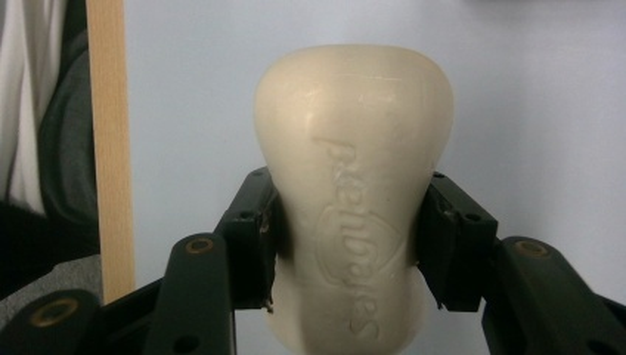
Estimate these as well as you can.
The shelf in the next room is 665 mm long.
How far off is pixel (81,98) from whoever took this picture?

I'd estimate 20.9 centimetres.

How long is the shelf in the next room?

The shelf in the next room is 665 mm long.

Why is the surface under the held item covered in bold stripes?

It isn't striped; it's plain.

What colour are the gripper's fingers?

Black

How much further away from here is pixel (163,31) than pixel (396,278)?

About 9.0 centimetres.

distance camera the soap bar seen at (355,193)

Maybe 6.6 centimetres.

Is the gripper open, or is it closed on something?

The gripper is closed around a smooth, cream-coloured bar with raised lettering.

